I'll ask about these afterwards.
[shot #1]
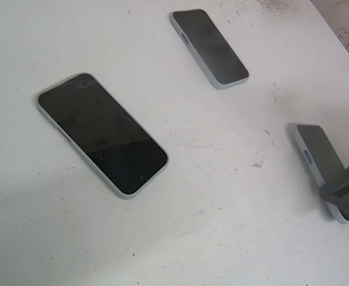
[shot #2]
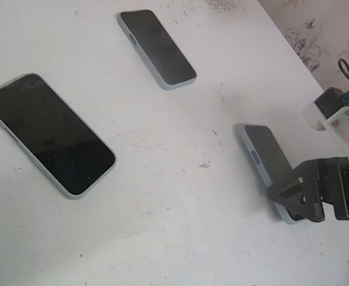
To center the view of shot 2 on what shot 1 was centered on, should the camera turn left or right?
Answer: left
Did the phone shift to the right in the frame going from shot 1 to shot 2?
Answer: no
